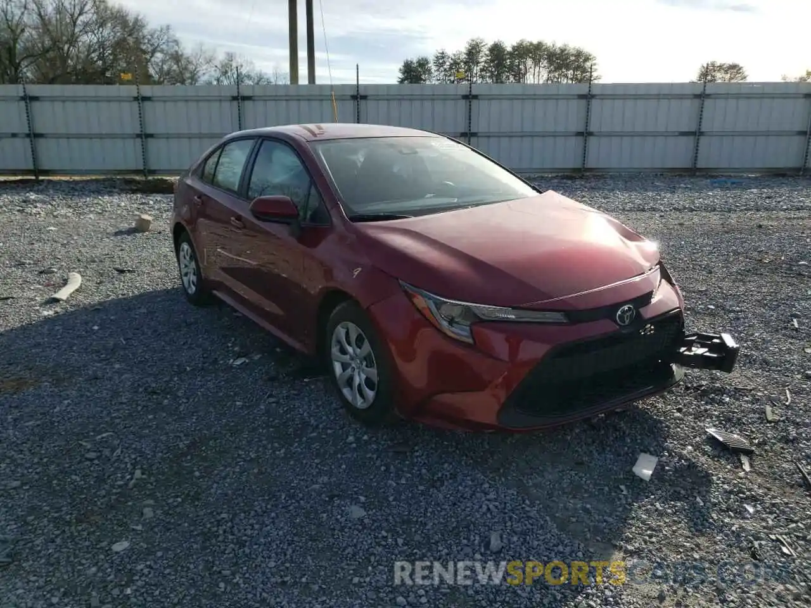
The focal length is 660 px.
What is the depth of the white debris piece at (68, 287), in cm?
674.0
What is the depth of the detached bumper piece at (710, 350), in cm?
352.7
